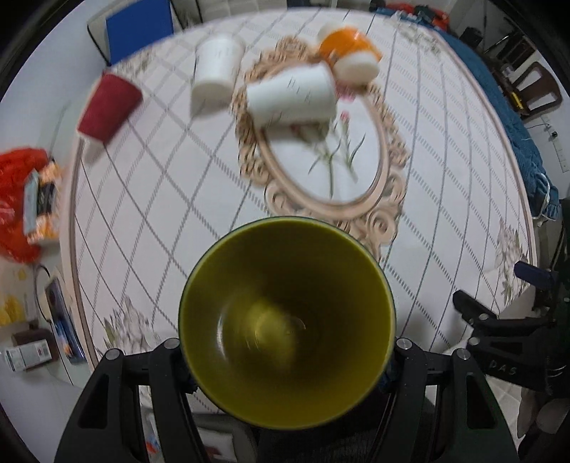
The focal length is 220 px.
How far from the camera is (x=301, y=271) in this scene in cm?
10.1

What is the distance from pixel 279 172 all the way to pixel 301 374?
20.3cm

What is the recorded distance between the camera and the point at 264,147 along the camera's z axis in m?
0.240

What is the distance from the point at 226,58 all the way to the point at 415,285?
1.204 feet

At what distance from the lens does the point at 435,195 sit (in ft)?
0.781

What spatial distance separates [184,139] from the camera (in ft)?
0.793

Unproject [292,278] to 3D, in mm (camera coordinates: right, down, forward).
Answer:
(3, 18, 106)

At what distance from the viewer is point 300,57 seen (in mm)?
254

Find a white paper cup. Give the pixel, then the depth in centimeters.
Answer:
[217,68], 19.5 centimeters

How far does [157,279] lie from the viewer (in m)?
0.229

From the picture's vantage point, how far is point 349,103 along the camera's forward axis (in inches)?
9.71

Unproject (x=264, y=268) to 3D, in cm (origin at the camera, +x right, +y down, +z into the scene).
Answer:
(-1.0, 1.2, 9.8)

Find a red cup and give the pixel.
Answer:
[107,107]

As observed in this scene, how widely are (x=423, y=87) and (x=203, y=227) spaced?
1.368 ft

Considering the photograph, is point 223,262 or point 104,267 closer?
point 223,262

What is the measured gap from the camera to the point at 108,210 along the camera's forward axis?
23.5 centimetres

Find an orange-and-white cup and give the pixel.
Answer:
(351,53)

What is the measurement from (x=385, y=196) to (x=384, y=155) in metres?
0.055

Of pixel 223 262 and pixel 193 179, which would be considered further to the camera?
pixel 193 179
